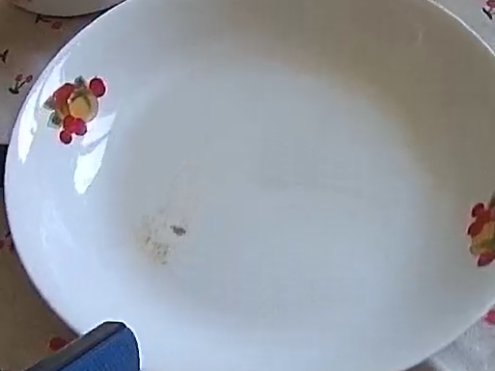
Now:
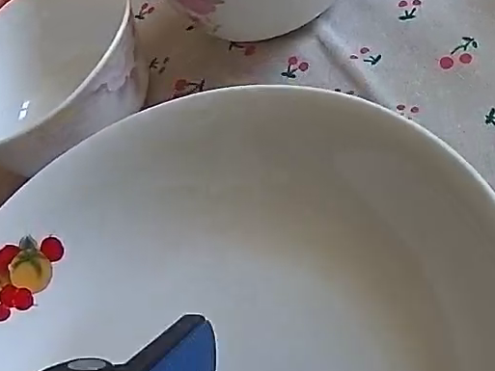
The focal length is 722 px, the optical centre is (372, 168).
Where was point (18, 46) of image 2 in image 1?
out of view
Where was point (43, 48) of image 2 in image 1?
out of view
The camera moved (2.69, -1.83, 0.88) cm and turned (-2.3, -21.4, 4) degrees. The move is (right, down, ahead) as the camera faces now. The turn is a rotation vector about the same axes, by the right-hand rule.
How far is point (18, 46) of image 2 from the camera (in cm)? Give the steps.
Same point in image 1: out of view, so can't triangulate
Depth by eye ~ 33.1 cm
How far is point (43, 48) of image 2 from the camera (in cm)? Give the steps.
Same point in image 1: out of view, so can't triangulate
Depth by eye ~ 33.5 cm
